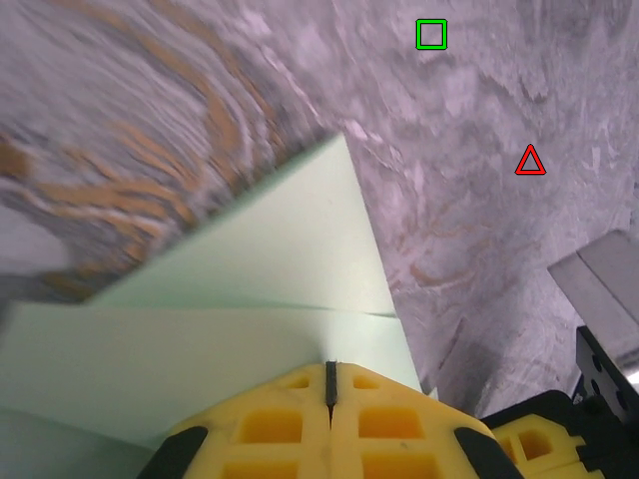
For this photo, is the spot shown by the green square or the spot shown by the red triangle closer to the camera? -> The spot shown by the green square
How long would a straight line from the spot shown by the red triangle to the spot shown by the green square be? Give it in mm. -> 105 mm
